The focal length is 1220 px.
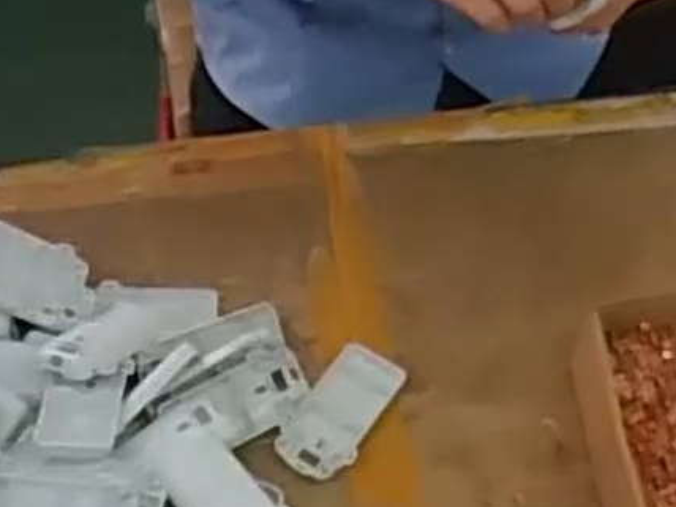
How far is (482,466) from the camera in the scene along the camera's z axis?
761mm

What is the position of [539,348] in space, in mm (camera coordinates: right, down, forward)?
(134, 63, 814)

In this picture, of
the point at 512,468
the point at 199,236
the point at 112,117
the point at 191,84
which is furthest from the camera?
the point at 112,117

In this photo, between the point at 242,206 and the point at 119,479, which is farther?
the point at 242,206

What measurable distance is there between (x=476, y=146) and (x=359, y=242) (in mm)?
125

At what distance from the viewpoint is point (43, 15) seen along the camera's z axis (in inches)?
72.38

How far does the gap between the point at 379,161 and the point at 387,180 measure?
17 mm

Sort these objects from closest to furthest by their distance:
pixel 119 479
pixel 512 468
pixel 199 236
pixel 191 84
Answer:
pixel 119 479, pixel 512 468, pixel 199 236, pixel 191 84

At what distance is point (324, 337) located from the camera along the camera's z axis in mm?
805

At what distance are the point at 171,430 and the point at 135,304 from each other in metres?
0.110

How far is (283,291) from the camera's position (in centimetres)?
82.0

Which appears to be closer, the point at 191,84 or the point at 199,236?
the point at 199,236

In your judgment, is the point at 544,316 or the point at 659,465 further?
the point at 544,316

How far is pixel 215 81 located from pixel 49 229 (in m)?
0.303

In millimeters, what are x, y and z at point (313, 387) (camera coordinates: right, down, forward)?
(-16, 86, 774)

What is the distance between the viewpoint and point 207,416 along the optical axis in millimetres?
720

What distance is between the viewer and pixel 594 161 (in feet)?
2.987

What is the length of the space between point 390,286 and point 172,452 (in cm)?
20.2

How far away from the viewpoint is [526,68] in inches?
42.61

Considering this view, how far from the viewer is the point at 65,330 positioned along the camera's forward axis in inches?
30.07

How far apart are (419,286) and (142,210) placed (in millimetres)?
198

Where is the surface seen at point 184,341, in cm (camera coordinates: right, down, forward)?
(-9.5, 5.5, 75.5)

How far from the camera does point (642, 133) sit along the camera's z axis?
91.9 centimetres
